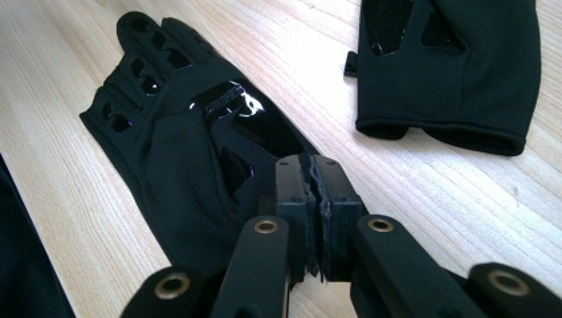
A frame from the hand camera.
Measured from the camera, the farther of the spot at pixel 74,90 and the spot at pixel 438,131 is the spot at pixel 74,90.
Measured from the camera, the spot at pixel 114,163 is 0.18 m away.
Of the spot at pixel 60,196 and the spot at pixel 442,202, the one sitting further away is the spot at pixel 60,196.
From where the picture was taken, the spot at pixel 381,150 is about 0.16 m away.
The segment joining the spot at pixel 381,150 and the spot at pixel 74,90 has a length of 0.22 m.
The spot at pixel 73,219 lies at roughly 0.18 m from the camera.
